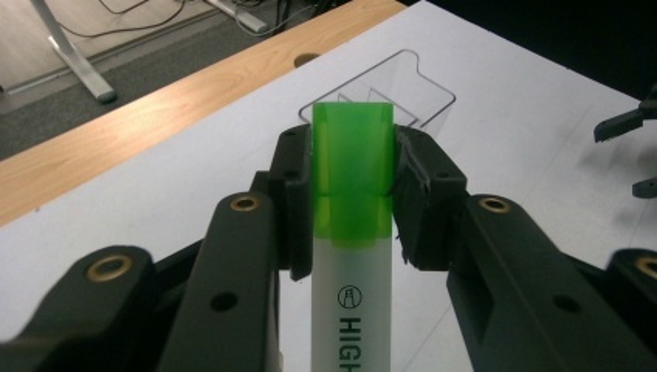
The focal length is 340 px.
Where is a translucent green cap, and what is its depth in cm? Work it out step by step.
Position in the image: (352, 126)
Opposite edges: (352, 103), (352, 247)
Apparent span = 247 - 103 = 144 px
Actual span: about 4.4 cm
Distance from the camera = focal length * actual span / apparent span = 340 * 4.4 / 144 = 10.4 cm
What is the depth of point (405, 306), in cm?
25.9
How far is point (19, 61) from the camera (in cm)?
139.5
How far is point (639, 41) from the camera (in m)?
0.713
